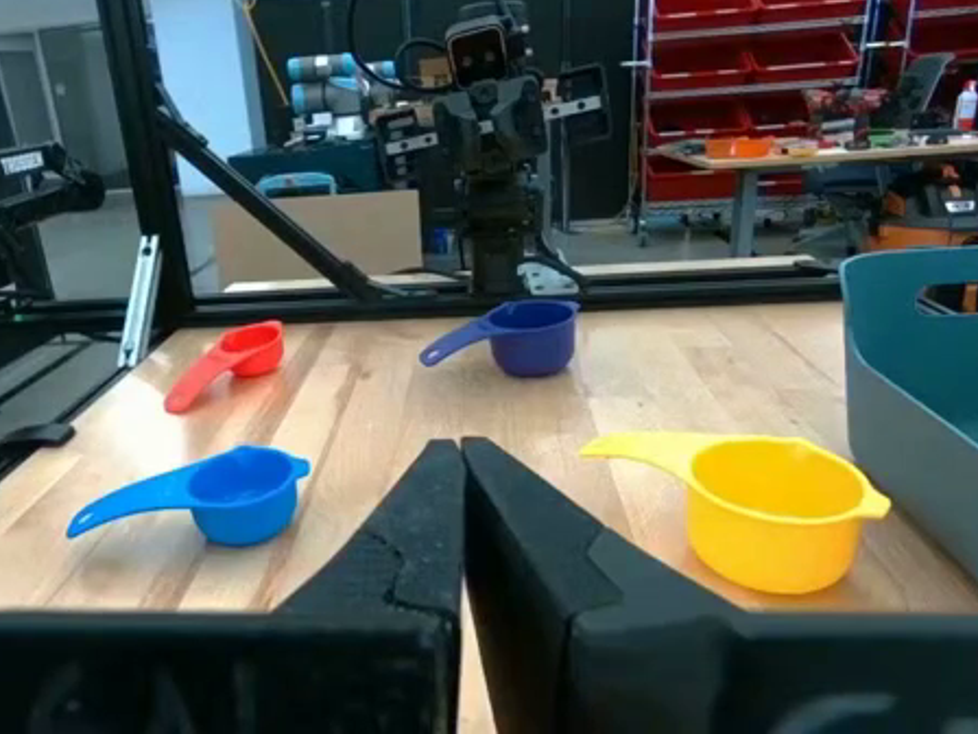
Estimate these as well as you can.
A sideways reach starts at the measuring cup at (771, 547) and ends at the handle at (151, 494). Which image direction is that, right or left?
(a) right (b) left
(b)
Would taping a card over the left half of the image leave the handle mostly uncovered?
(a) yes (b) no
(b)
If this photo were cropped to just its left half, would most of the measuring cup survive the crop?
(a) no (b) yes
(a)
